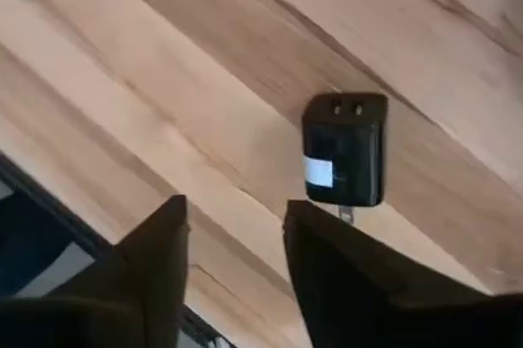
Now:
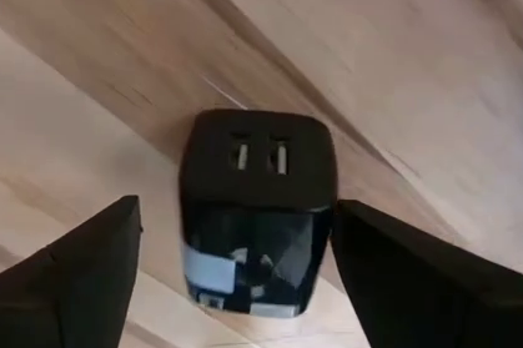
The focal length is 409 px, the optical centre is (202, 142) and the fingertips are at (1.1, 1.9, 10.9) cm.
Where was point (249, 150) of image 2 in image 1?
[340, 108]
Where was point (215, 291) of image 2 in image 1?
[321, 186]
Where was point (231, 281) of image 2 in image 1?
[330, 177]
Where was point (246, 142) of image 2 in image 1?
[339, 106]
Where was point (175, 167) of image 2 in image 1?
[298, 132]
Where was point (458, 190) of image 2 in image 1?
[485, 138]
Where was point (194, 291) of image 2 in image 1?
[309, 189]
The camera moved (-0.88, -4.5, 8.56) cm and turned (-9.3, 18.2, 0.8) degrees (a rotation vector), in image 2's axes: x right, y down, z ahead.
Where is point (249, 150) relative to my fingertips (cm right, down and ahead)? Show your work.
Match in image 1: (340, 108)
Lens distortion: small
With the camera's turn undone = (340, 108) rotated by (9.3, -18.2, -0.8) degrees = (206, 42)
Parallax in y = 42 − 150 = -108 px
Pixels from centre = 42 − 142 = -100 px
Depth = (focal length × move down − pixels from centre × move ahead) / parallax = (409 × (-4.5) − (-100) × 8.56) / (-108) = (-1840.5 − (-856)) / (-108) = -984.5 / (-108) = 9.1 cm
Right of the camera = (x − centre x) × depth / focal length = (249 − 202) × 9.1 / 409 = 1.0 cm
Down from the camera = (y − centre y) × depth / focal length = (150 − 142) × 9.1 / 409 = 0.2 cm
Offset = (right, down, depth) − fingertips = (1.0, 0.2, 9.1) − (1.1, 1.9, 10.9) = (-0.1, -1.7, -1.8) cm
Would closing now pinch that exact spot? no
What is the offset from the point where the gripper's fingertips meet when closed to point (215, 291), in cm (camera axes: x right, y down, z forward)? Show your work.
Match in image 1: (321, 186)
Lens distortion: small
With the camera's turn undone = (321, 186) rotated by (9.3, -18.2, -0.8) degrees = (188, 118)
Parallax in y = 118 − 291 = -173 px
Pixels from centre = 118 − 142 = -24 px
Depth = (focal length × move down − pixels from centre × move ahead) / parallax = (409 × (-4.5) − (-24) × 8.56) / (-173) = (-1840.5 − (-205.44)) / (-173) = -1635.06 / (-173) = 9.5 cm
Right of the camera = (x − centre x) × depth / focal length = (215 − 202) × 9.5 / 409 = 0.3 cm
Down from the camera = (y − centre y) × depth / focal length = (291 − 142) × 9.5 / 409 = 3.5 cm
Offset = (right, down, depth) − fingertips = (0.3, 3.5, 9.5) − (1.1, 1.9, 10.9) = (-0.8, 1.6, -1.4) cm
Would closing now pinch that exact spot? maybe
